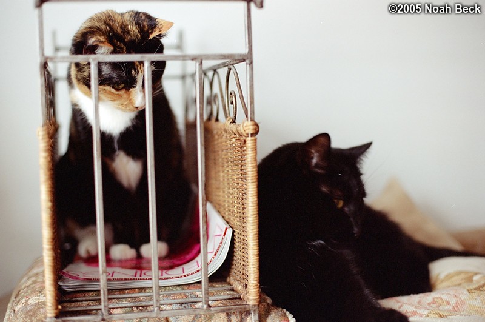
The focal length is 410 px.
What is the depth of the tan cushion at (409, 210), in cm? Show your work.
Edge pixels: (390, 178), (461, 250)
Real span ≈ 35.8 cm
Span in pixels = √((461 - 390)² + (250 - 178)²) = 101 px
Distance = focal length · real span / span in pixels = 410 · 35.8 / 101 = 145.3 cm
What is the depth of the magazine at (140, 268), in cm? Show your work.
Edge pixels: (67, 291), (225, 220)
Real span ≈ 38.4 cm
Span in pixels = √((225 - 67)² + (291 - 220)²) = 173 px
Distance = focal length · real span / span in pixels = 410 · 38.4 / 173 = 91.0 cm
